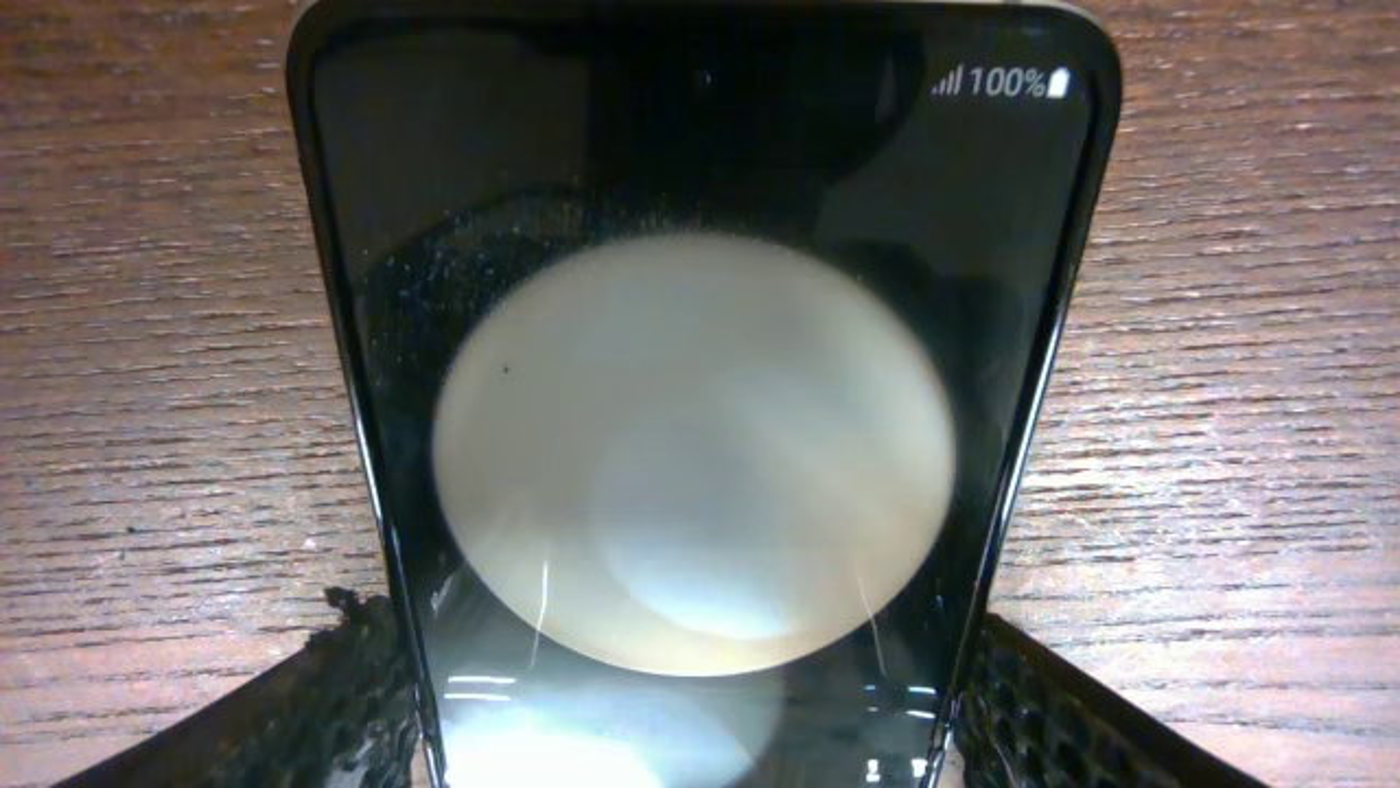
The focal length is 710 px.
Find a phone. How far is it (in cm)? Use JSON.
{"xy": [703, 219], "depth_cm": 6.3}
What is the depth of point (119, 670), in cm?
10.2
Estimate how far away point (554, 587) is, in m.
0.080
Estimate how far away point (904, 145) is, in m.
0.061
